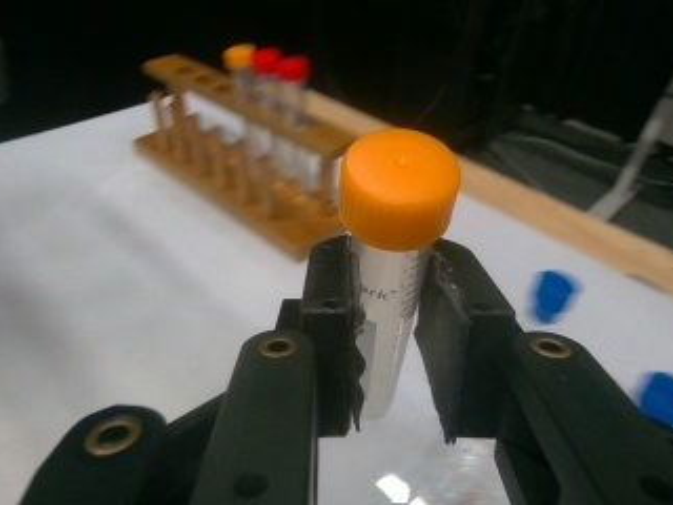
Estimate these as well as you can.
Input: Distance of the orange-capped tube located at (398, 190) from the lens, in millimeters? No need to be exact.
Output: 63 mm
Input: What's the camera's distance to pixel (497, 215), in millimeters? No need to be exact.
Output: 418 mm
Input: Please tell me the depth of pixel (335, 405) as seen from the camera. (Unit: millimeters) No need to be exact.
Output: 80 mm
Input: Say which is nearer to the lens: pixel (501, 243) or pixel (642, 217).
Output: pixel (501, 243)
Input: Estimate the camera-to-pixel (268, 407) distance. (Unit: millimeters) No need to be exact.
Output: 59 mm
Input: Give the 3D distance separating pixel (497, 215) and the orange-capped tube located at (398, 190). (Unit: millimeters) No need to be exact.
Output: 383 mm
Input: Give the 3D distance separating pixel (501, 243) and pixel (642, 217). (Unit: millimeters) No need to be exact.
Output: 1422 mm
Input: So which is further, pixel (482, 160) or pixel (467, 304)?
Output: pixel (482, 160)
